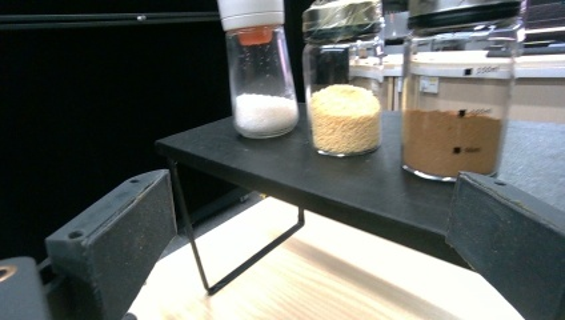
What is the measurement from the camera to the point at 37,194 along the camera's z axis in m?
1.002

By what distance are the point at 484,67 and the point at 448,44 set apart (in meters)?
0.021

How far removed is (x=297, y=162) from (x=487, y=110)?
0.124 m

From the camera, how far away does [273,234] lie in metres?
0.500

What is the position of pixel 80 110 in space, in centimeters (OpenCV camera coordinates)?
(-71.7, -18.2, 102.5)

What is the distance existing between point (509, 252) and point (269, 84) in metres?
0.225

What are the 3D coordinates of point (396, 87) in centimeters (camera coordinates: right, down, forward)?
(65.2, -41.7, 163.3)

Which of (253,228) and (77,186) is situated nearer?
(253,228)

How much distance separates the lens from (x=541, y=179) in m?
0.164

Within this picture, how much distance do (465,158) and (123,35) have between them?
4.035 feet

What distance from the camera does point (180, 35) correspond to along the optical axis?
1222 millimetres

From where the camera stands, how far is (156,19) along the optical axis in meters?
1.117

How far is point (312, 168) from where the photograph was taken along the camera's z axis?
212 mm

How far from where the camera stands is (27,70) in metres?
0.903

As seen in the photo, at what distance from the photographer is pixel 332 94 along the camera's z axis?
0.210 m

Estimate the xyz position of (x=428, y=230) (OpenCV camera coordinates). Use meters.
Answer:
(0.069, 0.032, 0.135)

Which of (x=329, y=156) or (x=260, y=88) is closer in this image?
(x=329, y=156)

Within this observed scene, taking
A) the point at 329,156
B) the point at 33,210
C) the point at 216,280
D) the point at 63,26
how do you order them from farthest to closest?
1. the point at 33,210
2. the point at 63,26
3. the point at 216,280
4. the point at 329,156

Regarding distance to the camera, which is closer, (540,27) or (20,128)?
(20,128)

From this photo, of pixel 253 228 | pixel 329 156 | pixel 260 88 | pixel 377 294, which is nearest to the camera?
pixel 329 156

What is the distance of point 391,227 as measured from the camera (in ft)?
0.486

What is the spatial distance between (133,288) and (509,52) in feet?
0.619

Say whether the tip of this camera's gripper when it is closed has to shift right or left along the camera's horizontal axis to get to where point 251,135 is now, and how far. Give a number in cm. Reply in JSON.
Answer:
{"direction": "left", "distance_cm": 3.8}

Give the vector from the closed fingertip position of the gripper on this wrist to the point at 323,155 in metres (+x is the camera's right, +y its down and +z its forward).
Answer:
(0.024, -0.013, 0.120)

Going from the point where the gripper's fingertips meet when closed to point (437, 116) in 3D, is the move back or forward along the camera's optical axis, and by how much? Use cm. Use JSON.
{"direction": "forward", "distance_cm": 4.9}

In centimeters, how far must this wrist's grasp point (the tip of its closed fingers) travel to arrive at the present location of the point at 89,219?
7.1

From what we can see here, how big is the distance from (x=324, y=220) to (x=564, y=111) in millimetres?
1292
